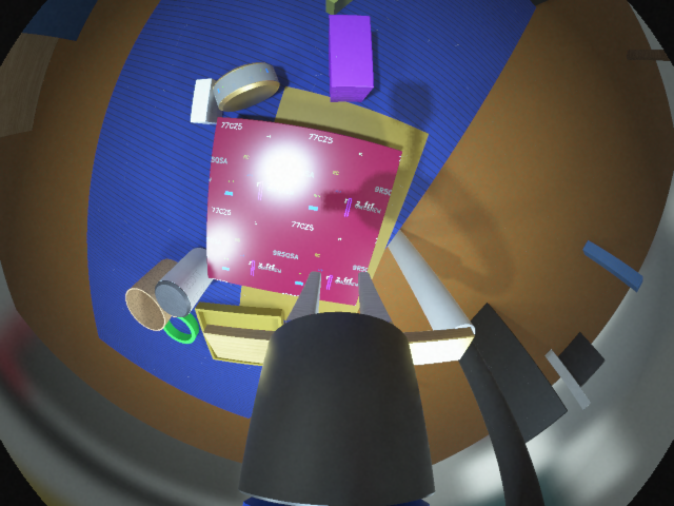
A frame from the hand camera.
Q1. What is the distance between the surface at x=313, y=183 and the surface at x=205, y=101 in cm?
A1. Around 18.8 cm.

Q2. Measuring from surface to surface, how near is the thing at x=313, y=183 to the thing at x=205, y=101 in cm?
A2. Around 2.3 cm.

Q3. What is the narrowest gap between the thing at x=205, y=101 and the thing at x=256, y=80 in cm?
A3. Around 0.5 cm.

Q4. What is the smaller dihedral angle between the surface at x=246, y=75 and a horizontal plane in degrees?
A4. Around 20 deg.

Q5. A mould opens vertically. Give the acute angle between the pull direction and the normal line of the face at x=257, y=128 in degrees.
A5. Around 0 deg.

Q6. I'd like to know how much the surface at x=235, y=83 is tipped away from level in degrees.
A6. Around 2 deg.

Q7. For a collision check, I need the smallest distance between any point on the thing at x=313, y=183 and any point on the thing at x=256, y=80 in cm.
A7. Around 1.0 cm.

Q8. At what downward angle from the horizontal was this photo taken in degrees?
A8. Around 65 deg.

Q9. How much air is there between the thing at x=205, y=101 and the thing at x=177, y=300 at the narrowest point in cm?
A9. Around 21.1 cm.

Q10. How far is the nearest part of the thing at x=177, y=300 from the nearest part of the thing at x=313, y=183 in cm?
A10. Around 1.1 cm.

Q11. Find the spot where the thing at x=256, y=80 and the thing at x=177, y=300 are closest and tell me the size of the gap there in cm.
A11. Around 23.1 cm.

